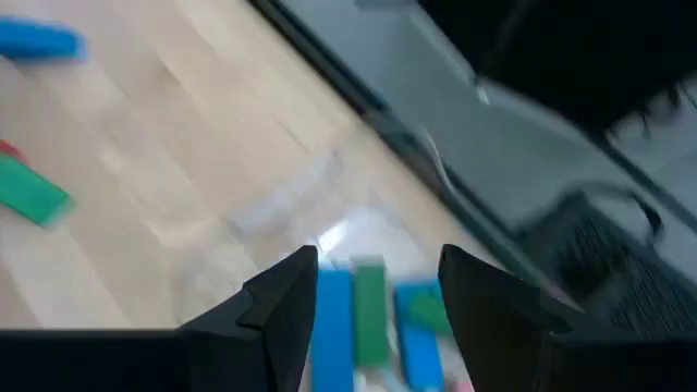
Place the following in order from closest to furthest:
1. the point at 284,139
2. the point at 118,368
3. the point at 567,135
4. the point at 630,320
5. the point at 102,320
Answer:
the point at 118,368, the point at 102,320, the point at 284,139, the point at 630,320, the point at 567,135

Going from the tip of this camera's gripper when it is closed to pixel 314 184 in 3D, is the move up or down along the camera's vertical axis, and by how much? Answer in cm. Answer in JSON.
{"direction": "up", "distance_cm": 3.0}

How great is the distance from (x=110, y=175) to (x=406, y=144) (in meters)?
0.253

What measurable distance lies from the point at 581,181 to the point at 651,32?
0.506m

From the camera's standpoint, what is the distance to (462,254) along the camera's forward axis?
0.319ft

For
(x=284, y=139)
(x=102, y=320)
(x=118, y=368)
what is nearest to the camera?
(x=118, y=368)

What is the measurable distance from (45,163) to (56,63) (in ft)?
0.345

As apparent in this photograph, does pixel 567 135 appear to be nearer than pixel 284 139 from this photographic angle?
No

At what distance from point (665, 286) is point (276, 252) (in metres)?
0.673

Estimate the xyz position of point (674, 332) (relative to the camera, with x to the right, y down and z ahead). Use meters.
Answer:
(0.518, 0.216, 0.561)

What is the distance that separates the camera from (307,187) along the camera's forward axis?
0.999ft

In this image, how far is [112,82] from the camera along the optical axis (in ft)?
1.064

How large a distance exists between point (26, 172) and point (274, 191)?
19.3cm

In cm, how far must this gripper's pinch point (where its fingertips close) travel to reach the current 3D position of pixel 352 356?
16.4

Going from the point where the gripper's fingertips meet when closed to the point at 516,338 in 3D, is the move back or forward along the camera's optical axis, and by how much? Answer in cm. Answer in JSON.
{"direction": "back", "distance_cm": 4.2}

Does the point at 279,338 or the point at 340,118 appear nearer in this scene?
the point at 279,338

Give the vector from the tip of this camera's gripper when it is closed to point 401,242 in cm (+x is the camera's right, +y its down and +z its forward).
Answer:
(3.1, 1.9, 18.6)

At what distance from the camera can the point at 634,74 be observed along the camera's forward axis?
3.564 feet

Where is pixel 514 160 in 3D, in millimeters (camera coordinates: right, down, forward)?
(595, -136, 1284)

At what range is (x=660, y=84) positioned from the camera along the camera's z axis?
1.071 meters

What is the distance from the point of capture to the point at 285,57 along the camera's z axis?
1.158 feet

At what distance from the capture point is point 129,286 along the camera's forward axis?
0.861 ft

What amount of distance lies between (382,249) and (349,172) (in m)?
0.074

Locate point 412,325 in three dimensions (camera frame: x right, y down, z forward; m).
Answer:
(0.044, 0.092, 0.254)

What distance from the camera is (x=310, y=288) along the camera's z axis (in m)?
0.089

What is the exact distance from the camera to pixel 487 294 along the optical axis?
7.7 centimetres

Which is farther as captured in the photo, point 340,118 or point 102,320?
point 340,118
